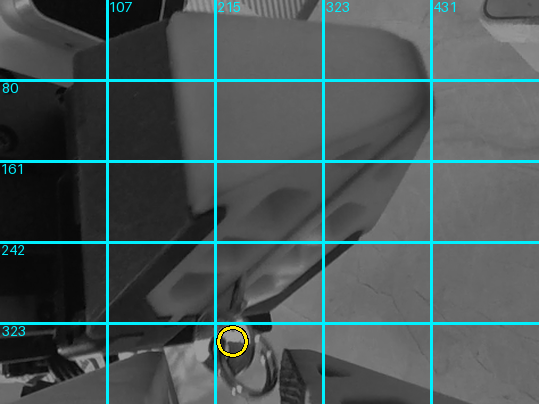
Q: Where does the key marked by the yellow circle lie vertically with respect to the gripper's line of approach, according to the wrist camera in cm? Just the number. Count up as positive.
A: 0.7
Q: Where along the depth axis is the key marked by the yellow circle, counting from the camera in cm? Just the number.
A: 9.1
